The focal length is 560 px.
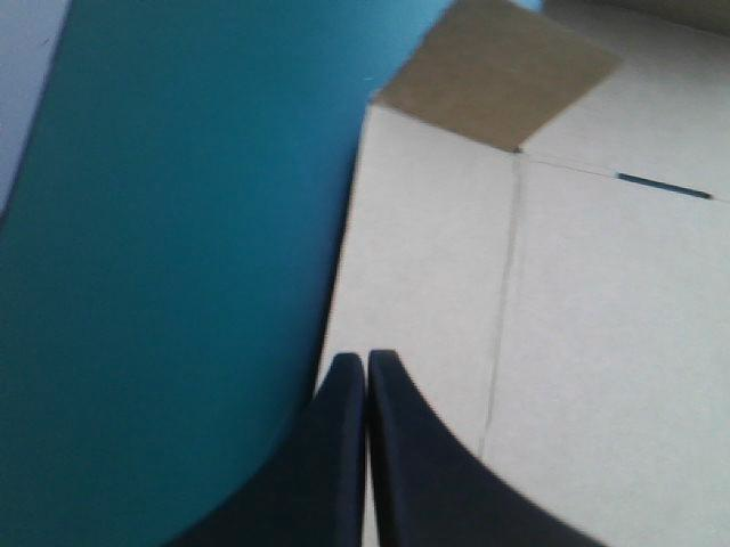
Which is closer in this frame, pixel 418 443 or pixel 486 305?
pixel 418 443

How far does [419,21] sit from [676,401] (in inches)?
10.51

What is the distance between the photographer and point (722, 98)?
0.351m

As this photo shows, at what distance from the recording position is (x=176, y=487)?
0.958ft

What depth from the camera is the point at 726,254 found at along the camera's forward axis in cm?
33.6

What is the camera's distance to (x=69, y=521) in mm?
285

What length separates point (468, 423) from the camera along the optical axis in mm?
308

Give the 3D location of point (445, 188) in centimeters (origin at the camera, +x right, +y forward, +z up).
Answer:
(5.0, 32.9, 3.3)

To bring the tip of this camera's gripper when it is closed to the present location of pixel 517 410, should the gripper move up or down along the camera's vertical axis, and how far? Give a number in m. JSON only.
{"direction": "down", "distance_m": 0.060}

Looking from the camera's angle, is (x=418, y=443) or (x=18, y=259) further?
(x=18, y=259)

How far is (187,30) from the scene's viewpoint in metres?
0.333

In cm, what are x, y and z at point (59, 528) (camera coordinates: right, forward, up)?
(-15.0, 28.4, -14.2)

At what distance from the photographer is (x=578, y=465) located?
12.20 inches

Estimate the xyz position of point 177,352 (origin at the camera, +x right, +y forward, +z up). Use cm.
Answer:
(-9.8, 30.2, -5.7)

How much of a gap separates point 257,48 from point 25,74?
12.9 centimetres

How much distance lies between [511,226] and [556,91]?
0.257ft

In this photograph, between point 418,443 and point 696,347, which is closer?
point 418,443

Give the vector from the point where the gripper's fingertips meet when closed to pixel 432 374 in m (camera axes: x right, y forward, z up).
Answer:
(0.038, 0.190, -0.040)

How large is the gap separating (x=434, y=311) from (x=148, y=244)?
162mm

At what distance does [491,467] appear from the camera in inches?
12.05

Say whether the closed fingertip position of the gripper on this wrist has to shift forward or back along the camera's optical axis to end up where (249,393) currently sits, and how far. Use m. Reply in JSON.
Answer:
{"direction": "forward", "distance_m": 0.183}

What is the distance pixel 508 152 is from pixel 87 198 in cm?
24.1

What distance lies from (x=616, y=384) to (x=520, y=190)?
12.2 centimetres

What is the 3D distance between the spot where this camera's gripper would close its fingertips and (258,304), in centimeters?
19.9

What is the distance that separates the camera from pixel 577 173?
0.337 meters
